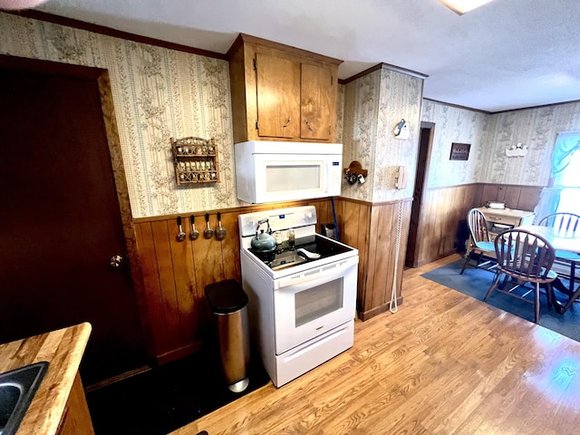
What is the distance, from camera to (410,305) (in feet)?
8.61

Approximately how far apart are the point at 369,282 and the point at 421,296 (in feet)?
3.09

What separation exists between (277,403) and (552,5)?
8.89ft

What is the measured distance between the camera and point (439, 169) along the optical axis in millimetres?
3420

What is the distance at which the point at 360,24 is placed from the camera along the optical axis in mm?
1353

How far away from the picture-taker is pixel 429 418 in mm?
1476

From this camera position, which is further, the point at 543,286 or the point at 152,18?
the point at 543,286

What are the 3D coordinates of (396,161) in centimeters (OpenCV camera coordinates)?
(99, -52, 220)

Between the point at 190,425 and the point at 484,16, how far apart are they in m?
2.87

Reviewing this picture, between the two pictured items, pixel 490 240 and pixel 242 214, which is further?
pixel 490 240

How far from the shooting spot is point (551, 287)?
2.50 meters

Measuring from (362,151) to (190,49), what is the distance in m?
1.56

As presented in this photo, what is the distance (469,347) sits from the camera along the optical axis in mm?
2027

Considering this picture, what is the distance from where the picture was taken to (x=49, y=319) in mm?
1486

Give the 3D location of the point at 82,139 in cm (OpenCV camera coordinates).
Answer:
(-125, -47, 143)

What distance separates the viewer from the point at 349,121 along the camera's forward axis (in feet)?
7.52

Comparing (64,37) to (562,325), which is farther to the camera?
(562,325)

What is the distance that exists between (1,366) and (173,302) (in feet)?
3.39

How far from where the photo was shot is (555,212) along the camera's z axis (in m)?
3.37

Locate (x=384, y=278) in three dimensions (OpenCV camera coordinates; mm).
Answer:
(980, 633, 2451)

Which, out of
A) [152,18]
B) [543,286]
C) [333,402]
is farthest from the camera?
[543,286]

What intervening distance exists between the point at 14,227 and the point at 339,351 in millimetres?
2302

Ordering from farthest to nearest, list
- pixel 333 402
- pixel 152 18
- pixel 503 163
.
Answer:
pixel 503 163 > pixel 333 402 > pixel 152 18
